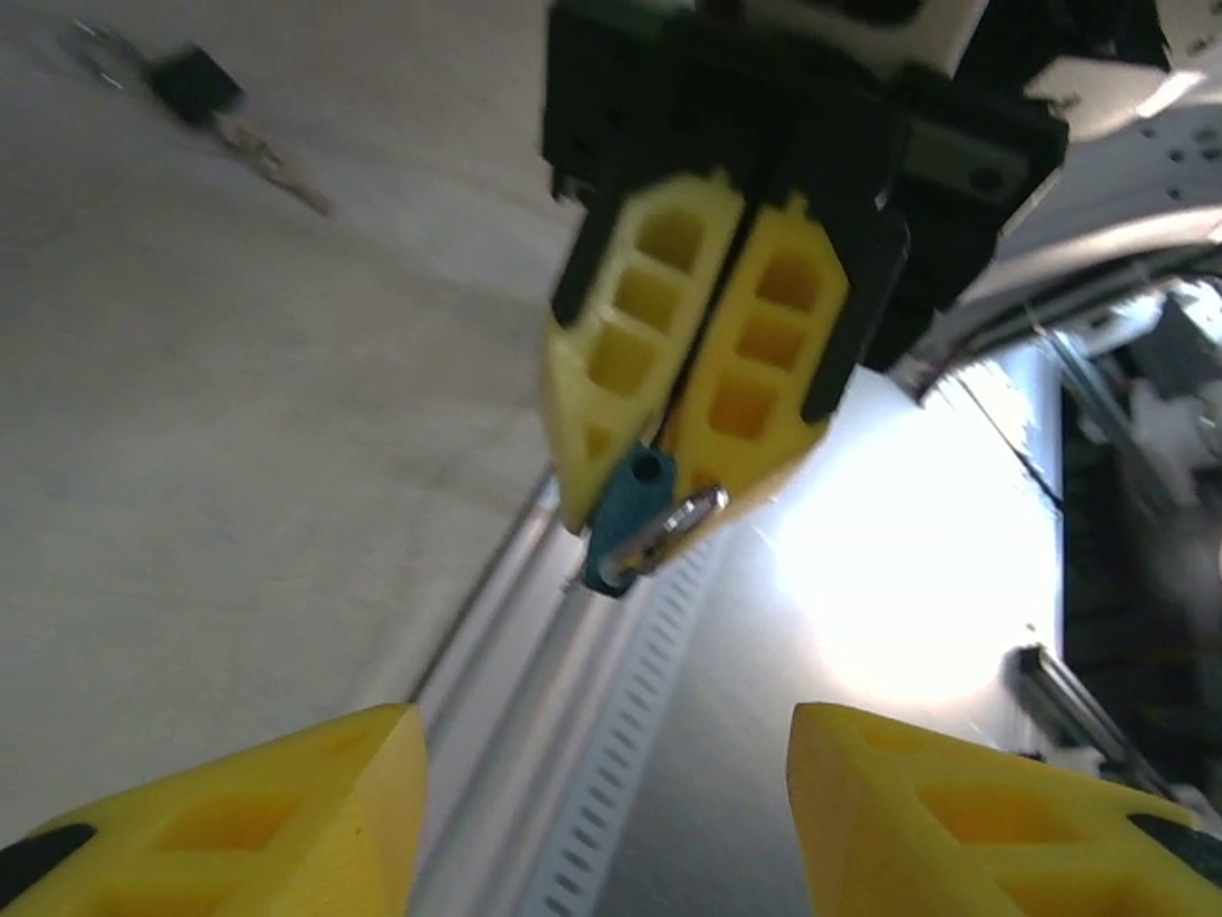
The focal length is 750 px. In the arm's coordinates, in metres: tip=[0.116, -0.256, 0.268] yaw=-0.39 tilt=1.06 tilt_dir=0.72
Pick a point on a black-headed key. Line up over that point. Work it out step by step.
Black-headed key: pixel (199, 86)
Where the gripper would land: (178, 793)
Offset right in the image ≈ -0.061 m (measured in the arm's xy plane; from this camera angle, the point appears right of the landing spot)
Offset up in the image ≈ 0.307 m
Image right, in the arm's axes = (cos(yaw), sin(yaw)) = (cos(-0.39), sin(-0.39)) = (0.925, -0.380)
Image up, in the arm's axes = (-sin(yaw), cos(yaw)) = (0.380, 0.925)
Move = offset right * image right + offset up * image up = -0.061 * (0.925, -0.380) + 0.307 * (0.380, 0.925) = (0.060, 0.307) m
Target = tip + move = (0.116, -0.256) + (0.060, 0.307) = (0.176, 0.051) m
Length of the move = sqrt(0.060^2 + 0.307^2) = 0.313 m
Already lined up (within 0.02 m)? 0.313 >= 0.02, so no
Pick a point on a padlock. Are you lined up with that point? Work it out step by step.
Padlock: pixel (627, 512)
Where the gripper would land: (178, 793)
Offset right in the image ≈ 0.010 m
Offset up in the image ≈ 0.036 m
Image right, in the arm's axes = (cos(yaw), sin(yaw)) = (cos(-0.39), sin(-0.39)) = (0.925, -0.380)
Image up, in the arm's axes = (-sin(yaw), cos(yaw)) = (0.380, 0.925)
Move = offset right * image right + offset up * image up = 0.010 * (0.925, -0.380) + 0.036 * (0.380, 0.925) = (0.023, 0.029) m
Target = tip + move = (0.116, -0.256) + (0.023, 0.029) = (0.139, -0.227) m
Length of the move = sqrt(0.023^2 + 0.029^2) = 0.037 m
Lined up (within 0.02 m)? 0.037 >= 0.02, so no
